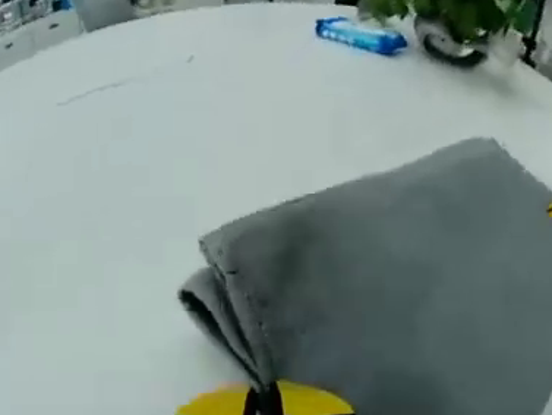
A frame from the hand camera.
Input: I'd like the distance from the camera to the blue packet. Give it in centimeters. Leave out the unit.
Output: 51.5
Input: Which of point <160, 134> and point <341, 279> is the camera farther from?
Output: point <160, 134>
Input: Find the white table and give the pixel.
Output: <40, 206>
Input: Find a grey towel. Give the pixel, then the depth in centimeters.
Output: <406, 279>, 13.6 centimetres
